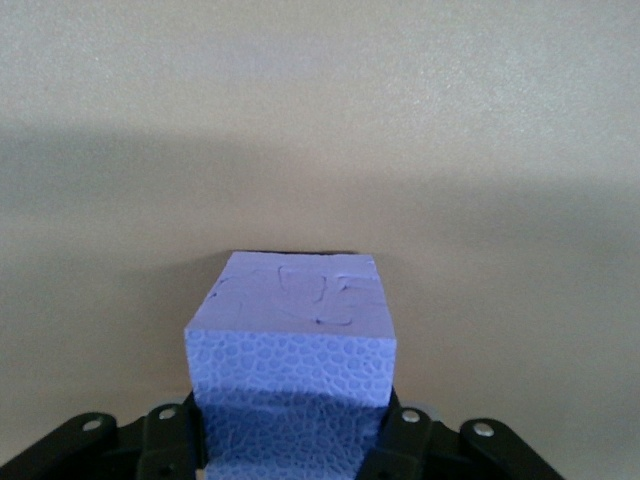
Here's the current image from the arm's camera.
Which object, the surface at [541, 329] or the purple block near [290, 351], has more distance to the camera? surface at [541, 329]
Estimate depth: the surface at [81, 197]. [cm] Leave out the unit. 15.6
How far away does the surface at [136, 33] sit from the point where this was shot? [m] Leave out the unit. 0.140
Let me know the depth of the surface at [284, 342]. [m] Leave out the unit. 0.107
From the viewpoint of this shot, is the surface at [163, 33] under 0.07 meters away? Nope.
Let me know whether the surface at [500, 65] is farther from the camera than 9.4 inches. Nope.
